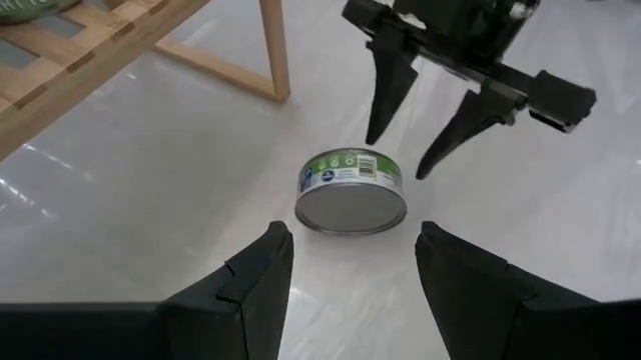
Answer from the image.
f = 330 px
What's the camera depth reading for the green-labelled tuna tin at (351, 203), in centimetres? Tell me briefly.

The distance between the lens and the green-labelled tuna tin at (351, 203) is 25.4 cm.

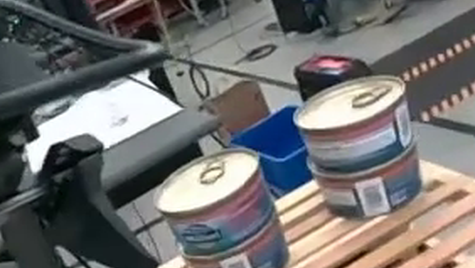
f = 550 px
What's the camera depth reading for the blue-and-pink labelled can at (214, 198), in centimetres? Tell me briefly.

The distance between the lens and the blue-and-pink labelled can at (214, 198) is 38.7 cm.

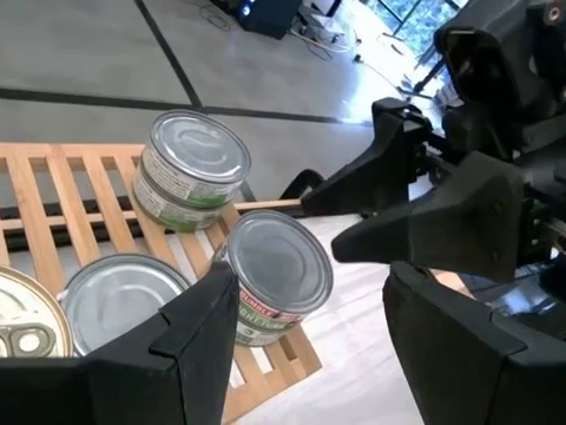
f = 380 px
What's the camera depth reading for the green-labelled tuna tin at (196, 157), in centimetres? Tell me briefly.

The distance between the lens and the green-labelled tuna tin at (196, 157) is 31.1 cm.

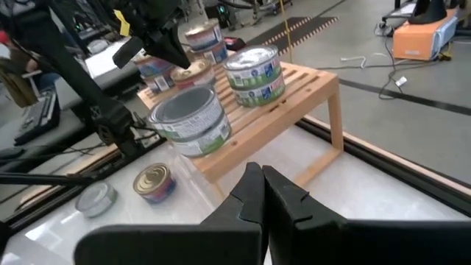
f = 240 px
What's the camera depth reading for the green-labelled tin at (252, 66), in centimetres? Tell me briefly.

The distance between the lens and the green-labelled tin at (252, 66) is 32.8 cm.

